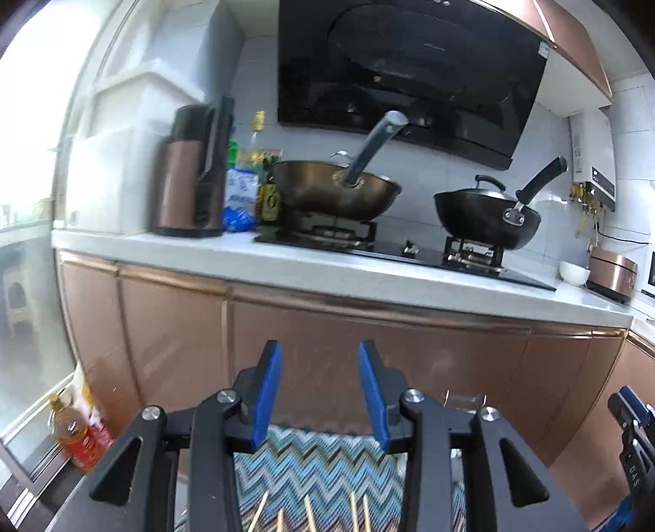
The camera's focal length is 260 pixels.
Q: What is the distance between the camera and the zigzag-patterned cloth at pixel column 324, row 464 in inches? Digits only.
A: 14.1
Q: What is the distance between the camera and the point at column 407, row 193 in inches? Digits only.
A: 35.3
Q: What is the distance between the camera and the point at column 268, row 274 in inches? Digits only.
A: 14.6
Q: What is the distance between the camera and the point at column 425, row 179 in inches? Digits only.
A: 34.8
